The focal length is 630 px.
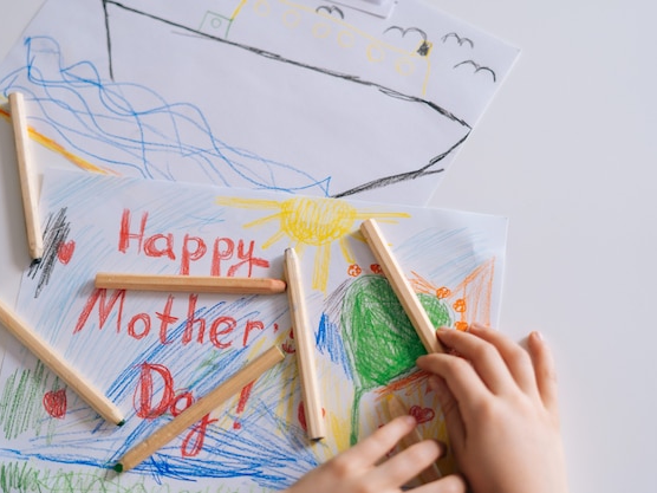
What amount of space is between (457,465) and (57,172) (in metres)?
0.44

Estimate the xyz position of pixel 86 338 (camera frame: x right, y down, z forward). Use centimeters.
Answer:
(-21, 8, 54)

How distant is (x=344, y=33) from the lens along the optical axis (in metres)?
0.63

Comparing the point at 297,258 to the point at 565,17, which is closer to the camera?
the point at 297,258

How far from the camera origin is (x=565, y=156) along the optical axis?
2.05 feet

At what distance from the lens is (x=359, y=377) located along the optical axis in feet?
1.81

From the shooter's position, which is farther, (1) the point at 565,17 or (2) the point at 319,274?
(1) the point at 565,17

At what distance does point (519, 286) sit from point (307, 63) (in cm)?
29

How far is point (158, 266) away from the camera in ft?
1.84

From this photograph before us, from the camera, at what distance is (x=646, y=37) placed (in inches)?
26.4

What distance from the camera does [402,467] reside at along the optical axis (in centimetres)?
52

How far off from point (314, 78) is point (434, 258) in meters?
0.21

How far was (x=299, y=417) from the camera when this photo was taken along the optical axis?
0.54 m

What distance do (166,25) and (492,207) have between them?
1.19 feet

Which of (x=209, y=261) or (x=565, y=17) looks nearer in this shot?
(x=209, y=261)

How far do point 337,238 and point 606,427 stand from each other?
0.29 m

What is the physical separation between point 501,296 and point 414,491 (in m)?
0.19

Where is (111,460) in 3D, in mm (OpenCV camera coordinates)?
(-180, 178, 521)

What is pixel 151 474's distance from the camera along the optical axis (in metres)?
0.52

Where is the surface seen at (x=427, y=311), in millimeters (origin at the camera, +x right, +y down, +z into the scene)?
(89, 59, 570)

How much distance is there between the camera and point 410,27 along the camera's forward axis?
25.1 inches
